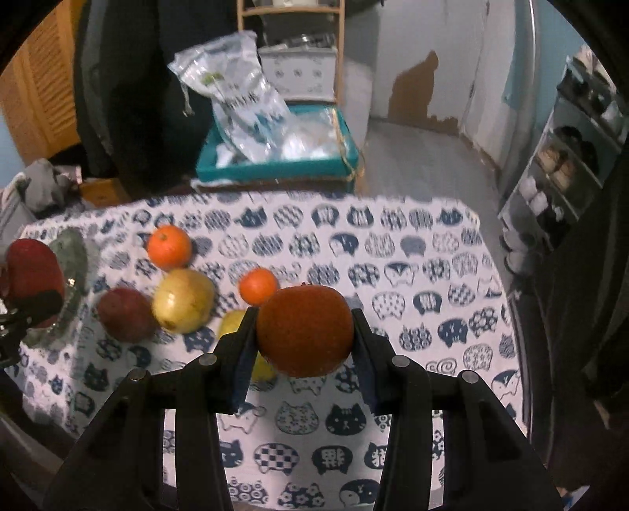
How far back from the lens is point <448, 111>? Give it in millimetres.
1230

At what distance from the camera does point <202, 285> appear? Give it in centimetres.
24.5

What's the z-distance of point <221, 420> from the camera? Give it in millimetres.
193

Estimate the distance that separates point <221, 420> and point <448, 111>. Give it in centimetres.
187.9

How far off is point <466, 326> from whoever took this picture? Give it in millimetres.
238

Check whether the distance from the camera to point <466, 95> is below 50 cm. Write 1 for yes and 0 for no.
0

